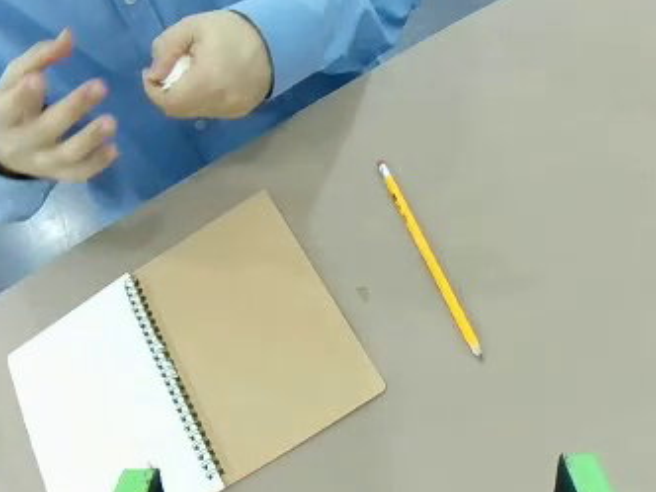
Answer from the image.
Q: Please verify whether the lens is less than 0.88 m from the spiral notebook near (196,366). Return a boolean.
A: true
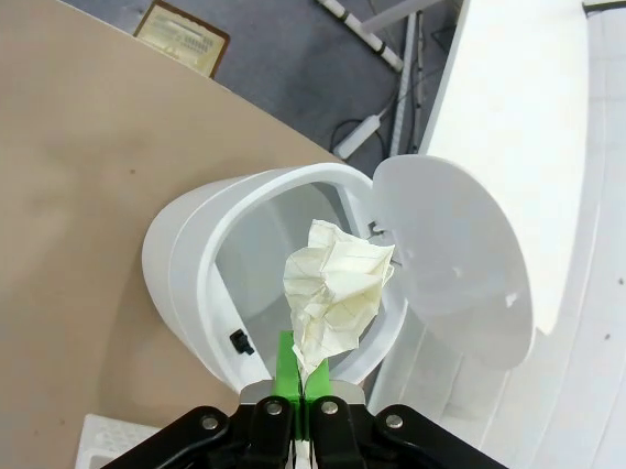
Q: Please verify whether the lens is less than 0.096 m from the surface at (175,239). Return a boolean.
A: false
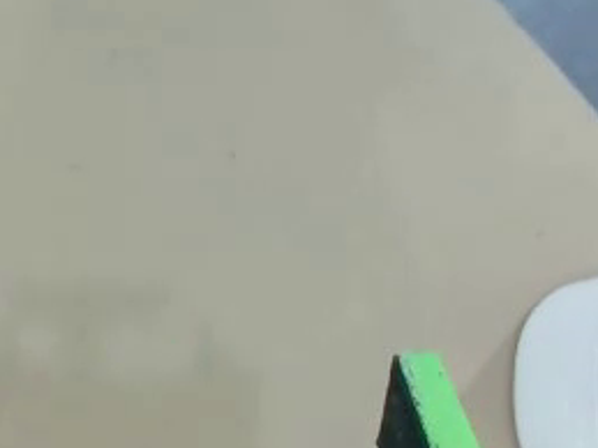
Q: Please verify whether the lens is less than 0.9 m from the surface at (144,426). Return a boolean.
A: true
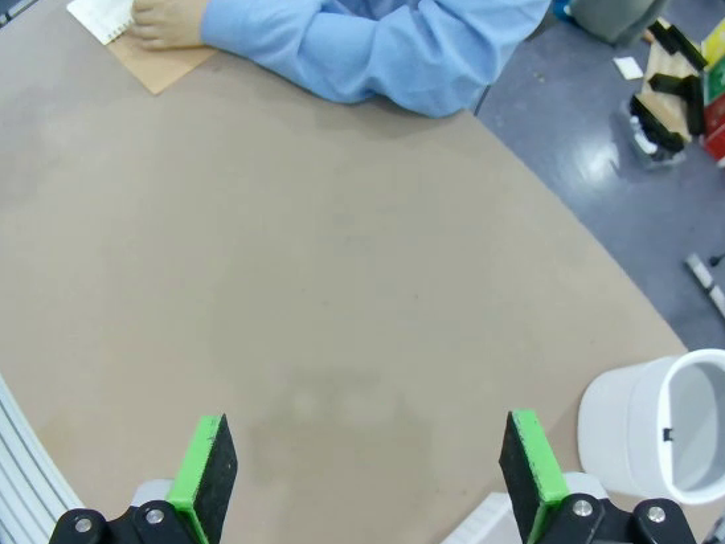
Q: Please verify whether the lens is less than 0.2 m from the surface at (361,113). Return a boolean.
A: false
